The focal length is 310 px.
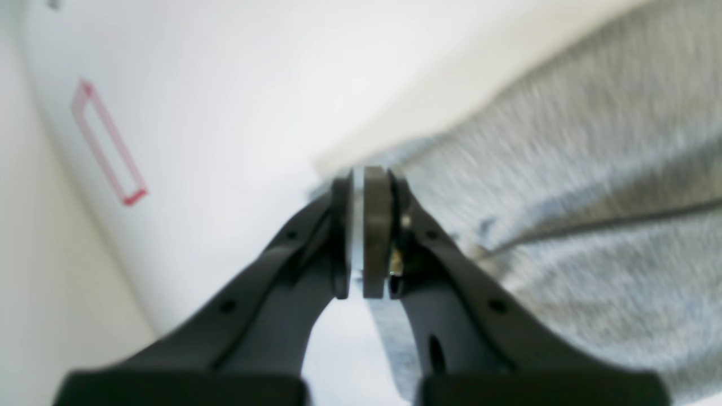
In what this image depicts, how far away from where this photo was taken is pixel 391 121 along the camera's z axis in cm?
21.9

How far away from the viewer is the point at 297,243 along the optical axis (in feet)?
0.263

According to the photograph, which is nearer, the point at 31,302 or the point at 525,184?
the point at 525,184

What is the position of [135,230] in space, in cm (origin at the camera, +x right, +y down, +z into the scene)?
(-41.9, 4.5, 55.3)

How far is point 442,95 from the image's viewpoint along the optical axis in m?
0.193

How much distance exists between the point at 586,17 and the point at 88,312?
75.9 centimetres

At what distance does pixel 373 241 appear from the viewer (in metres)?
0.090

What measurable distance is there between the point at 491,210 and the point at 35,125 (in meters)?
0.761

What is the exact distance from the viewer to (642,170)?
0.150 metres

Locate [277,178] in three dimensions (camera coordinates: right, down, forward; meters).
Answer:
(-0.088, -0.027, 0.305)

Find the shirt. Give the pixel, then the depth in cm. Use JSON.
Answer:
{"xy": [592, 170], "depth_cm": 16.1}

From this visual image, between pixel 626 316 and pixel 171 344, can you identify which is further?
pixel 626 316

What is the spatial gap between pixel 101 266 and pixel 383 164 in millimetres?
613

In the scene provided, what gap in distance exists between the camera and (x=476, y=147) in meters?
0.190

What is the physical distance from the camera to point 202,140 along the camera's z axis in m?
0.356

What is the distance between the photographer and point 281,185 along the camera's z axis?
30.5 centimetres

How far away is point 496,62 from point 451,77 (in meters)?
0.026

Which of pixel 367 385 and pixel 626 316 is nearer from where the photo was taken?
pixel 626 316
